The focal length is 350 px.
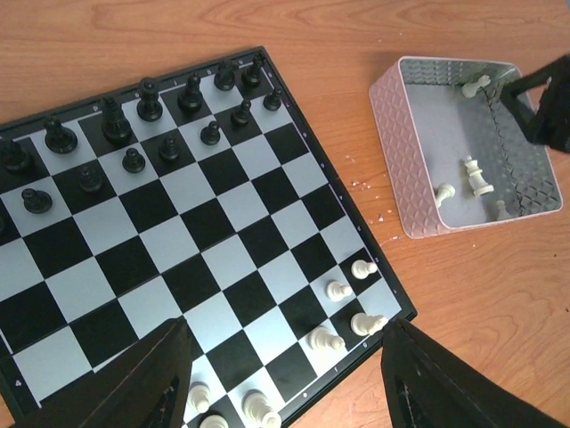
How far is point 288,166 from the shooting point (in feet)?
0.98

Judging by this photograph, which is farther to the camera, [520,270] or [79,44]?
[520,270]

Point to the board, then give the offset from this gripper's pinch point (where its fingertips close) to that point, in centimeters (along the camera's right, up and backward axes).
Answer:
[179, 232], offset (-7.7, 2.2, -16.1)

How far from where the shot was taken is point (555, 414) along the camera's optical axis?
0.35 m

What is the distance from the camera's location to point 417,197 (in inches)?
12.64

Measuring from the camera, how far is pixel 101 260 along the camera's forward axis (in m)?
0.23

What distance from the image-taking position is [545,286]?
393 mm

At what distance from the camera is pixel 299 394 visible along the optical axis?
258mm

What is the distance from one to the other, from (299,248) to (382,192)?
0.12m

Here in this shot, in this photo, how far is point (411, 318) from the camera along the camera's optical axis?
1.004ft

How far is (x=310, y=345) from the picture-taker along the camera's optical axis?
268 millimetres

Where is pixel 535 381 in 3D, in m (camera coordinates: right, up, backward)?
(0.262, -0.172, -0.357)

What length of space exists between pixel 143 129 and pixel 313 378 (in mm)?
229

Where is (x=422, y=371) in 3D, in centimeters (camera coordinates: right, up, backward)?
(2.8, -3.1, -6.8)

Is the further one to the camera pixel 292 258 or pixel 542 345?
pixel 542 345

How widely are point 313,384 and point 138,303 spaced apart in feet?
0.47

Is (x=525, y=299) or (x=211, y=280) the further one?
(x=525, y=299)

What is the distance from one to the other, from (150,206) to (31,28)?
6.77 inches
